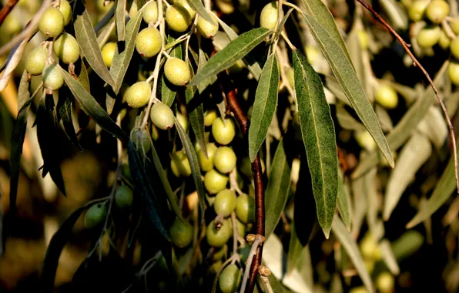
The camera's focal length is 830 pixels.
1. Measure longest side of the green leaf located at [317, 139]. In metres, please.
0.072 m.
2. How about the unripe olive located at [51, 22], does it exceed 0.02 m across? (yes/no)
No.
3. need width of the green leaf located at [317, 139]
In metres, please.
0.012 m.
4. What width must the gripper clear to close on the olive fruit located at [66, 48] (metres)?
0.010 m.
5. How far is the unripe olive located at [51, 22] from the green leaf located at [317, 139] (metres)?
0.115 m.
